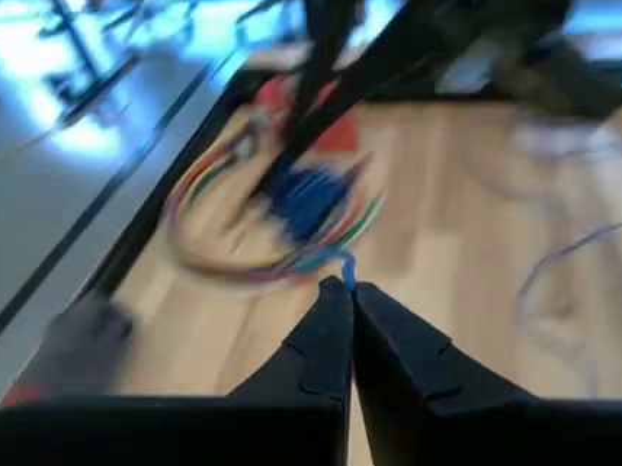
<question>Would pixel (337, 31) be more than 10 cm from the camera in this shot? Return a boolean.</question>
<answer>True</answer>
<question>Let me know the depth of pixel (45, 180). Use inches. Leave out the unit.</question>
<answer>92.2</answer>
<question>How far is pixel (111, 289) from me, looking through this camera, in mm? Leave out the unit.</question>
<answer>461</answer>
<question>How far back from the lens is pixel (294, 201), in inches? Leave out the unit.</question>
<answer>8.6</answer>
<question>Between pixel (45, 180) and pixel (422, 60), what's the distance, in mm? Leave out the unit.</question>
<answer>2574</answer>
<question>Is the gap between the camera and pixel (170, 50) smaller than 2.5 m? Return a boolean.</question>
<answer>False</answer>
